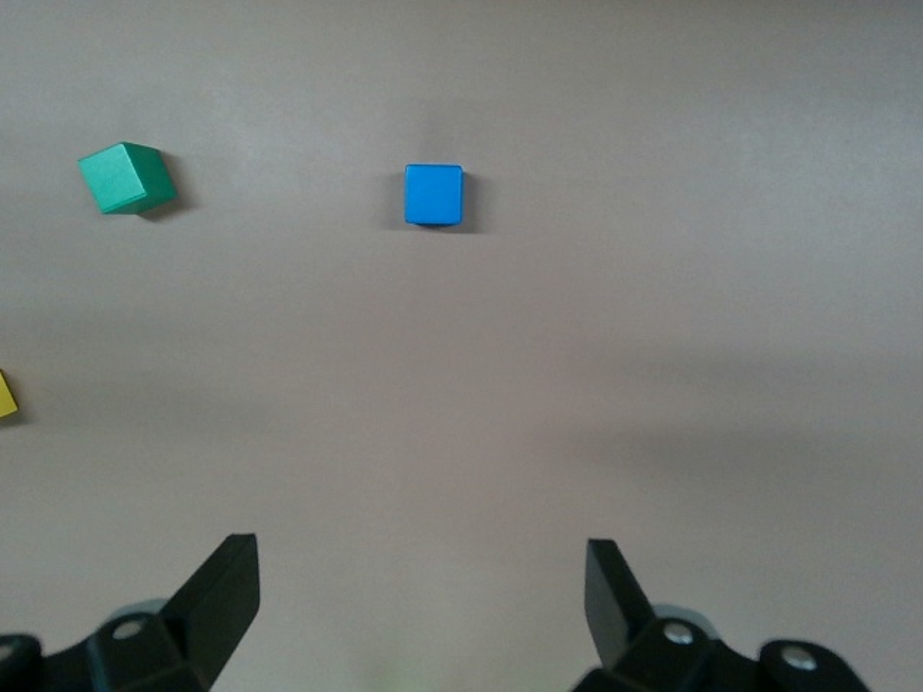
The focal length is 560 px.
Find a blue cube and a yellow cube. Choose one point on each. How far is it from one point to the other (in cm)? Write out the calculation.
Blue cube: at (434, 186), depth ≈ 47.7 cm
Yellow cube: at (7, 404), depth ≈ 59.1 cm
Difference across the image ≈ 50.3 cm
Depth difference = 59.1 - 47.7 = 11.4 cm
Total distance = sqrt(difference across the image^2 + depth difference^2) = sqrt(50.3^2 + 11.4^2) = 51.6 cm
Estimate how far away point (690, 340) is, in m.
0.549
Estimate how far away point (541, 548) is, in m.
0.606
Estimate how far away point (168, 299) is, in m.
0.567
